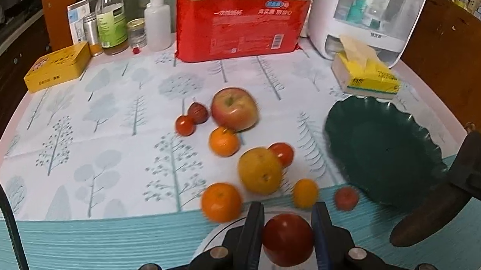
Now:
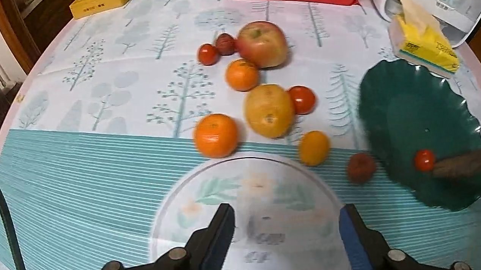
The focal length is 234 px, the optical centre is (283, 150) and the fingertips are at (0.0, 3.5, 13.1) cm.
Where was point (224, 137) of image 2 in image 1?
[230, 203]
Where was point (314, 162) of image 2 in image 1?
[308, 205]
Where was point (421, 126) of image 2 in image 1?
[381, 149]
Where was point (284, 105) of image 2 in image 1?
[276, 164]
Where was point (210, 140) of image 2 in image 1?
[218, 208]
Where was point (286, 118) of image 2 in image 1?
[278, 174]
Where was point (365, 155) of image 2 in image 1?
[348, 188]
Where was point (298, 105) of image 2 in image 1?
[282, 160]
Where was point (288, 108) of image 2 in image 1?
[279, 165]
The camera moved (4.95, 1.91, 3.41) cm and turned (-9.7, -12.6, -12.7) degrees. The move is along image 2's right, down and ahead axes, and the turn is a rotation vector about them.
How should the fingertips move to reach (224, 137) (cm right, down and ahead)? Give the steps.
In image 1: (230, 203)
Lens distortion: small
Without the rotation = (230, 203) rotated by (9.7, 12.6, 12.7) degrees = (277, 155)
Disparity in x = 277 - 224 = 53 px
Pixels from centre = 277 - 283 = -6 px
Depth = (focal length * move right - pixels from centre * move ahead) / disparity = (234 * 4.95 - (-6) * 3.41) / 53 = (1158.3 - (-20.46)) / 53 = 1178.76 / 53 = 22.2 cm
Right of the camera ~ -5.8 cm
Down from the camera ~ -1.3 cm
From the fingertips = (right, down, depth) - fingertips = (-5.8, -1.3, 22.2) - (0.0, 3.5, 13.1) = (-5.8, -4.8, 9.1) cm
Between the fingers? no
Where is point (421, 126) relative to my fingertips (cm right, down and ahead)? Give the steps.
In image 1: (381, 149)
Lens distortion: too large to triangulate
Depth ~ 29.0 cm
Right of the camera ~ 19.5 cm
Down from the camera ~ -3.5 cm
From the fingertips = (right, down, depth) - fingertips = (19.5, -3.5, 29.0) - (0.0, 3.5, 13.1) = (19.5, -7.0, 15.9) cm
Between the fingers? no
